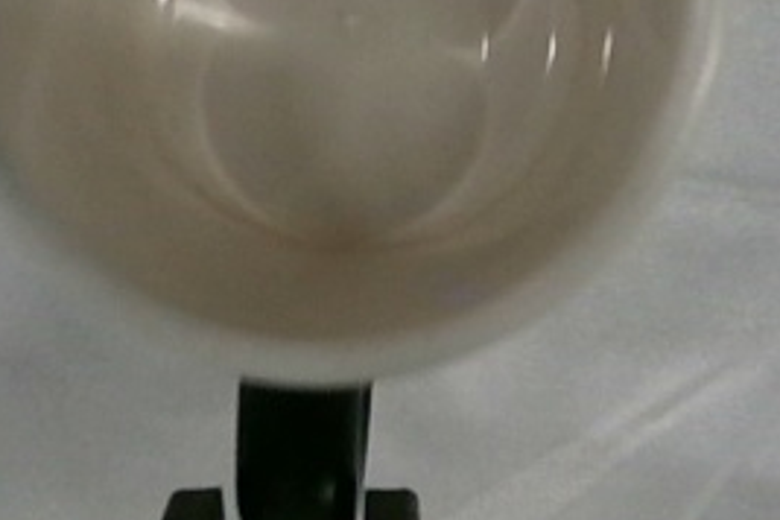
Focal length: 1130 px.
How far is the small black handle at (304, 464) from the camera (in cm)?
15.4
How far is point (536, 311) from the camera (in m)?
0.217
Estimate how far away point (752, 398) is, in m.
0.228
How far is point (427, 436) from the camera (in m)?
0.235
